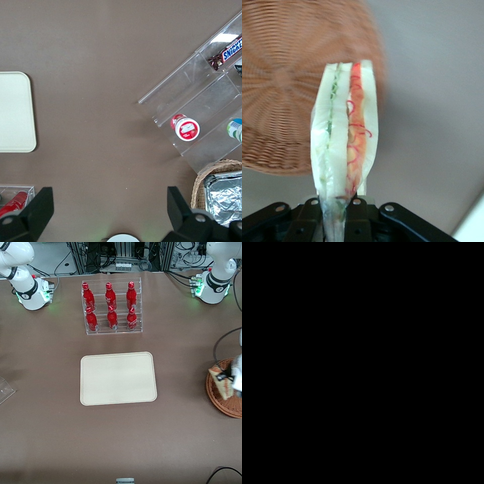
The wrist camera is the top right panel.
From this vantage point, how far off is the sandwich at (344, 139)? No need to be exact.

13 centimeters

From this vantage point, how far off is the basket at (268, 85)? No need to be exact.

30 centimeters

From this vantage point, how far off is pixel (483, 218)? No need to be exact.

36 centimeters

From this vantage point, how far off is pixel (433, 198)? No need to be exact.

36 centimeters

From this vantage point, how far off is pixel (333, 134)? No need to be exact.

13 centimeters

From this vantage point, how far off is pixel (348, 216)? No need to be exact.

10 centimeters

